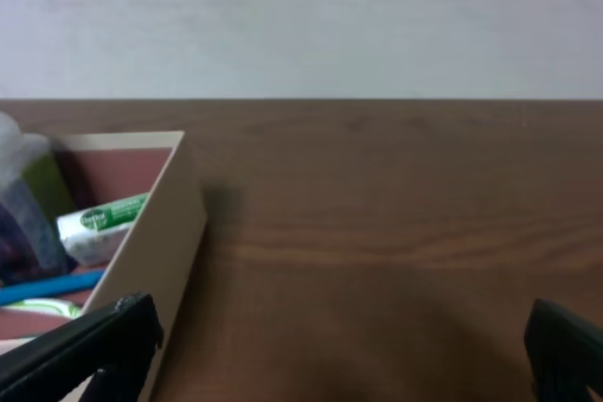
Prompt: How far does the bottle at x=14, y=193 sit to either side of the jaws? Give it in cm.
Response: 21.2 left

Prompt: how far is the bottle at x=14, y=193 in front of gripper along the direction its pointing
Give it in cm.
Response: 15.2

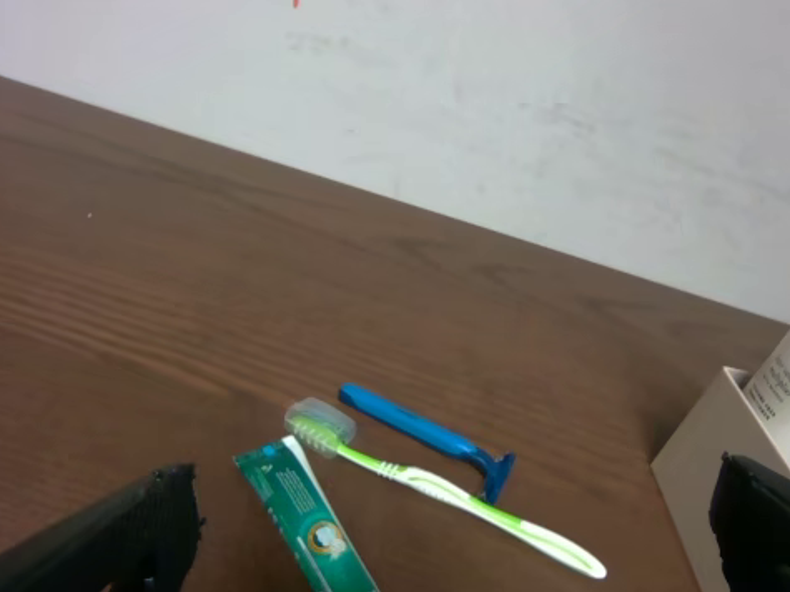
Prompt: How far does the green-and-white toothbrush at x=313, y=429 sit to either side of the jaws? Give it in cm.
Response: 7.1 left

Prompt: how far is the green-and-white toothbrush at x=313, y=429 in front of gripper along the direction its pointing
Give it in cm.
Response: 16.3

